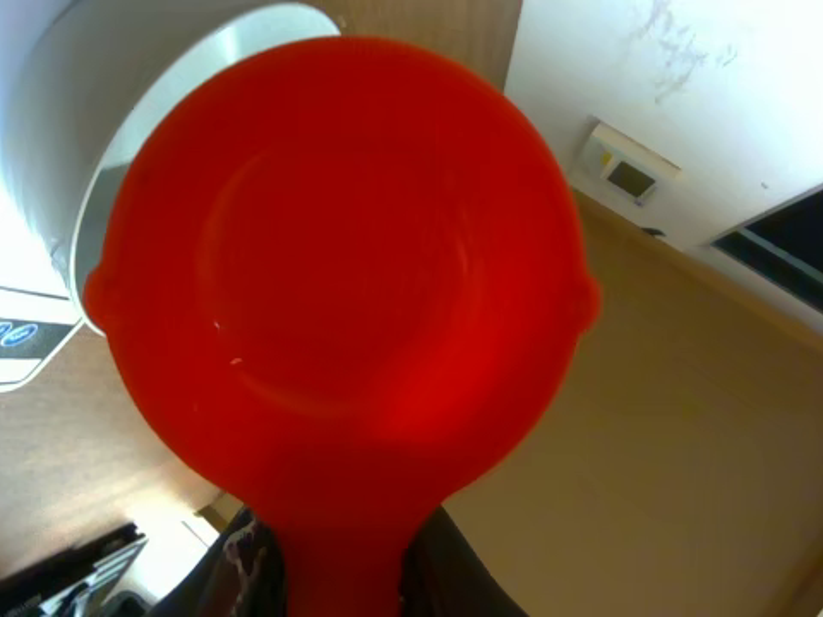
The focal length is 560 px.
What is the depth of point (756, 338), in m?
0.92
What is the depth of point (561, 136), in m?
0.81
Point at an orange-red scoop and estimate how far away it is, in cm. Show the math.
Position in the image: (343, 292)
Edges: (202, 473), (485, 84)
Size in the image = sqrt((485 - 202)^2 + (473 - 84)^2) = 481 px
Physical size: about 6.9 cm
Distance from the camera = focal length * physical size / size in the image = 560 * 6.9 / 481 = 8.0 cm
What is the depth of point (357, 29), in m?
0.35
